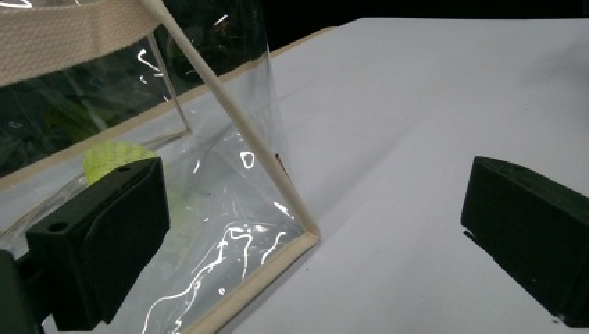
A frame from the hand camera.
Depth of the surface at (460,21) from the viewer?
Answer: 51.2 centimetres
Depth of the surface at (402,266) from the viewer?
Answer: 17.5 centimetres
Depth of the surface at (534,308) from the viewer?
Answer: 14.6 centimetres
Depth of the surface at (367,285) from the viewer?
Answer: 16.9 centimetres
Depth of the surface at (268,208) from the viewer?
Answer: 23.0 centimetres
